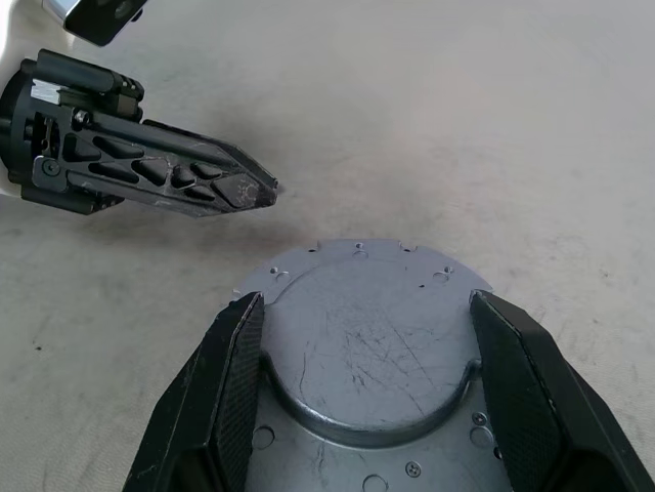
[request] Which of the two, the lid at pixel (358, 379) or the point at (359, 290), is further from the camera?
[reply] point at (359, 290)
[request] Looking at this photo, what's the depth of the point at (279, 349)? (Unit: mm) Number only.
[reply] 98
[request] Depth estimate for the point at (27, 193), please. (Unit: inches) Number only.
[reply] 6.2
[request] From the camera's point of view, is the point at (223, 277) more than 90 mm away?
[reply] yes
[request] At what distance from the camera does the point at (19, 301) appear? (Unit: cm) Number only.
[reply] 18.8
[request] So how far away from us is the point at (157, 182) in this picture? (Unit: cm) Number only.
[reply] 15.0
